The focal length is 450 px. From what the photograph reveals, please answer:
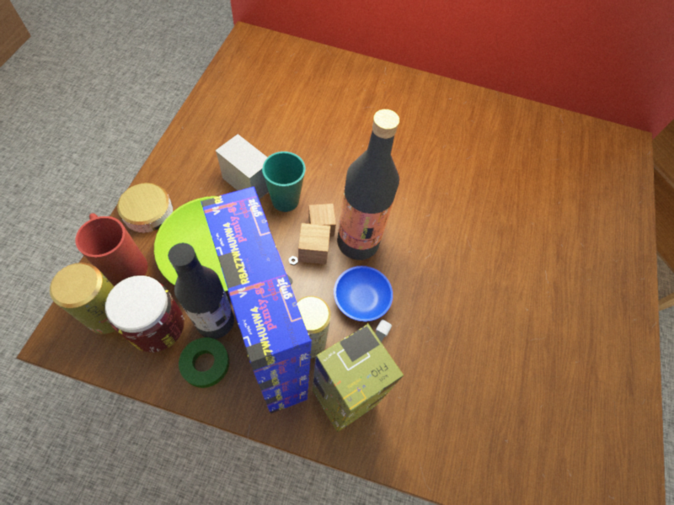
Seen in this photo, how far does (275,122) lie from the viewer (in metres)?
0.922

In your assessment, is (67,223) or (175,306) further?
(67,223)

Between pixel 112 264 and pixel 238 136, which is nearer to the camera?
pixel 112 264

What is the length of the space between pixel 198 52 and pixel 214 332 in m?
1.666

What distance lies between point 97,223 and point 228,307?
0.764ft

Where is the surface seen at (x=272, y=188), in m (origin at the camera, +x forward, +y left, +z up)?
(0.753, 0.107, 0.107)

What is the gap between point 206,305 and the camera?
59.1 centimetres

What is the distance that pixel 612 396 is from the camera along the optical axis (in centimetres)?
71.0

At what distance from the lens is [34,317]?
1.380 metres

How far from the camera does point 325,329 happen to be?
60.3cm

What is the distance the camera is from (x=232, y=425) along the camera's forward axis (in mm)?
652

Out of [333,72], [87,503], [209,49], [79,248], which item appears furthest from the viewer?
[209,49]

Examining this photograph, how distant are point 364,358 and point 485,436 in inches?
11.51

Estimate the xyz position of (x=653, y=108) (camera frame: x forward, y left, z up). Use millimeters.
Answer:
(934, -651, 297)

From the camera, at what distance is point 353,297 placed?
0.752m

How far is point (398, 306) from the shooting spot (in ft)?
2.476

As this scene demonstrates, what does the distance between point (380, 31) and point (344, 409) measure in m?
0.801

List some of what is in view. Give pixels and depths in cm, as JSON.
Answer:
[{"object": "cup", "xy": [284, 173], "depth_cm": 80.8}, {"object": "can", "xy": [144, 207], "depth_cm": 76.8}, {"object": "block", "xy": [242, 166], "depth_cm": 76.8}, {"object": "box", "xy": [261, 297], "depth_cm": 42.4}]
